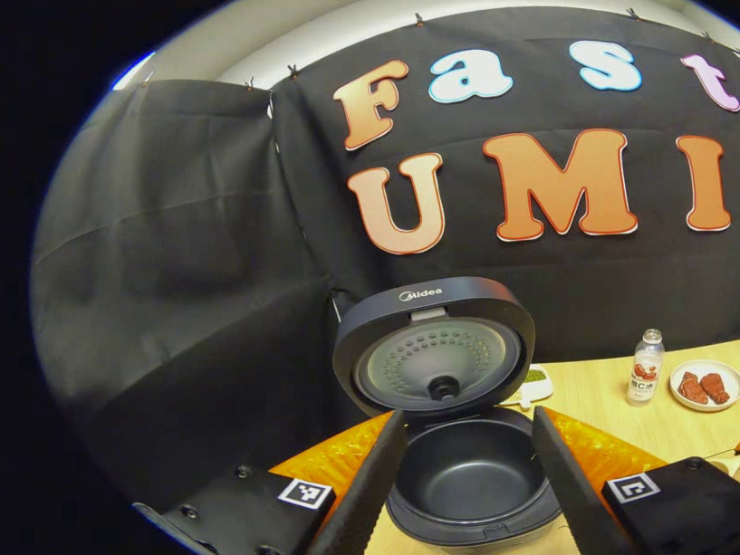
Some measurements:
Please compare the small bottle at pixel (x=646, y=367) and the spot at pixel (x=299, y=182) and say which is nearer to the camera.
Answer:
the small bottle at pixel (x=646, y=367)
Need depth of the spot at pixel (x=605, y=492) from the camera. Measure in centimeters.
Answer:
4.0 centimeters
Report the depth value at the spot at pixel (x=320, y=320). Measure in centimeters.
Answer:
105.4 centimeters
i need the depth for the spot at pixel (x=565, y=232)
Measure in centimeters.
Answer:
54.9 centimeters
Checking: how far is the spot at pixel (x=679, y=243) from my camera right now? Measure in centimeters.
Answer:
37.5 centimeters
What's the depth of the spot at pixel (x=483, y=156) in this frame? Measure in centimeters.
Answer:
62.4 centimeters
